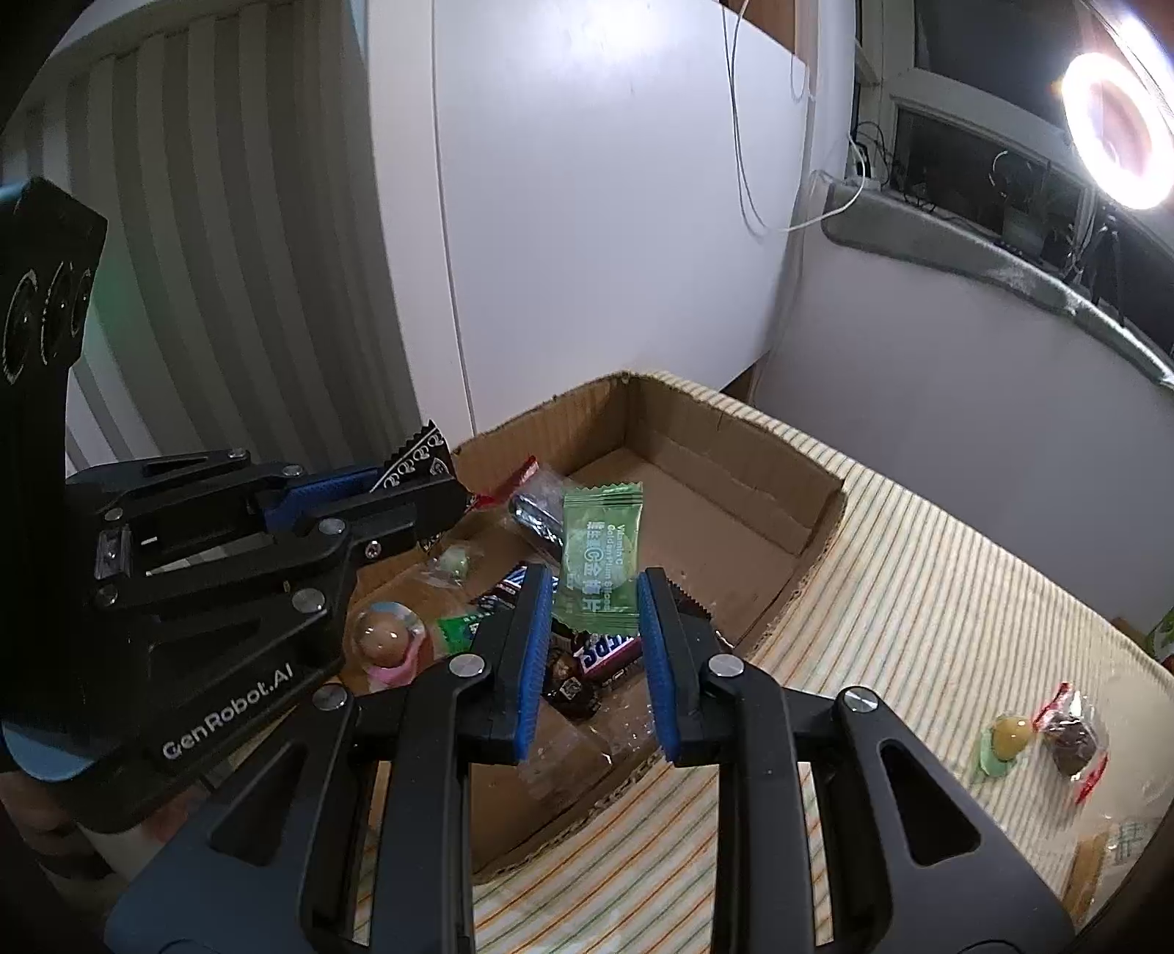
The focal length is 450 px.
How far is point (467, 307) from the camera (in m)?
0.25
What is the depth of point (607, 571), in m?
0.12
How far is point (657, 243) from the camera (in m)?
0.37
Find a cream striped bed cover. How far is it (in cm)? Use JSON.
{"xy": [915, 607], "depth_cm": 21.4}
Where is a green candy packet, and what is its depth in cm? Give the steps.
Position in the image: (601, 518)
Endpoints: (562, 556), (637, 559)
Size in the image = √((637 − 562)² + (559 − 556)²) = 75 px
Real size ≈ 2.0 cm
Depth = focal length × real size ÷ size in the image = 450 × 2.0 ÷ 75 = 12.0 cm
